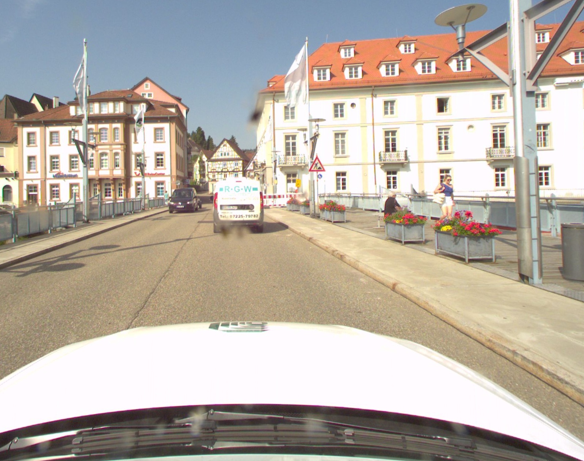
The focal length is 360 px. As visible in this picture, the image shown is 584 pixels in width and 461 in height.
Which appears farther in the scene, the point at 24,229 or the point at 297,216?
the point at 297,216

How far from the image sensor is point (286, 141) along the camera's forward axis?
33.5 metres

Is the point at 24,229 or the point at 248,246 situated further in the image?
the point at 24,229

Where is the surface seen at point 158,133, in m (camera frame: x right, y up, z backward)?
(-17.98, 12.75, -44.84)

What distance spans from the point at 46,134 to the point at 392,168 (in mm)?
39255

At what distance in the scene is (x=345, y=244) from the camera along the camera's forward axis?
9233mm

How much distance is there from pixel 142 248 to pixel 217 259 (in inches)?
107

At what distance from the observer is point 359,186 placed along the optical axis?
3392 centimetres

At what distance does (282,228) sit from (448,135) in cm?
2958

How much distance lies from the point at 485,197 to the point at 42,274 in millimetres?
35091

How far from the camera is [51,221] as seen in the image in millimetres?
12036

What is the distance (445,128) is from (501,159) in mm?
5169

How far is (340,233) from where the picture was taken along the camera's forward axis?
1129 cm

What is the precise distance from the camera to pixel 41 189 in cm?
3899

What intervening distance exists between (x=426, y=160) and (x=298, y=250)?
1113 inches

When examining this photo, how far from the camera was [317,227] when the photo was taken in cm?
1275

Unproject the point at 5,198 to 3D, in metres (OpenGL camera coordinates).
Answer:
(-34.99, 3.61, -38.64)

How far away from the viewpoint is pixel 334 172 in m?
33.7

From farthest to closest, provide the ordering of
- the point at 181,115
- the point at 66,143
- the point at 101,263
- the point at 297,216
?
the point at 181,115, the point at 66,143, the point at 297,216, the point at 101,263

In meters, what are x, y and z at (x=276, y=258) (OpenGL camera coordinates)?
(-0.40, -0.58, -7.81)

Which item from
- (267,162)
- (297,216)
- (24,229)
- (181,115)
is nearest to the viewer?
(24,229)

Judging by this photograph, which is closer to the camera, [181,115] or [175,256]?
[175,256]

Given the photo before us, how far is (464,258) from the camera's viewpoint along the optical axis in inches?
283
